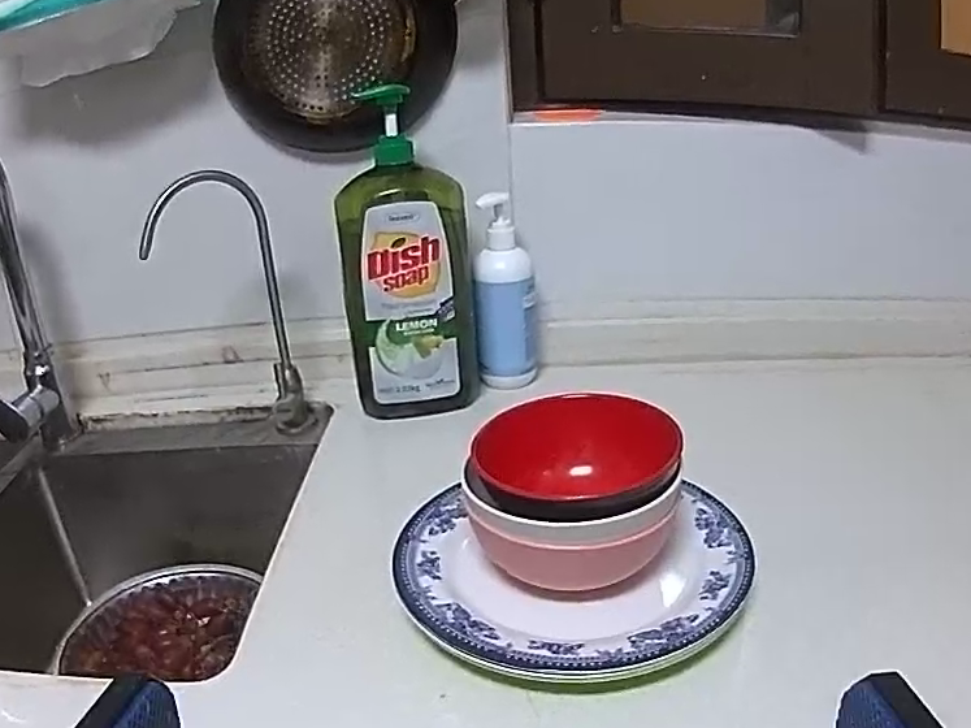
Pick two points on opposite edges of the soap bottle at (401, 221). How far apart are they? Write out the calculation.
Actual size: about 29.1 cm
Opposite edges: (386, 84), (423, 414)
Size in the image = sqrt((423 - 386)^2 + (414 - 84)^2) = 332 px
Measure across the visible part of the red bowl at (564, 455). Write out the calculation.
Actual size: about 12.0 cm
Opposite edges: (469, 457), (680, 457)
Size in the image = 680 - 469 = 211 px
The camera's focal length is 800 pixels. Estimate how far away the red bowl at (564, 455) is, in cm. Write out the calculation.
Depth = focal length * actual size / size in the image = 800 * 12.0 / 211 = 45.5 cm
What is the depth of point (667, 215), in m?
0.751
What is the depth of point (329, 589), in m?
0.501
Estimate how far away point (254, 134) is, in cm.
70.4
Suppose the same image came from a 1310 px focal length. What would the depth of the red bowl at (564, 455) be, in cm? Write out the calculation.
Depth = focal length * actual size / size in the image = 1310 * 12.0 / 211 = 74.5 cm
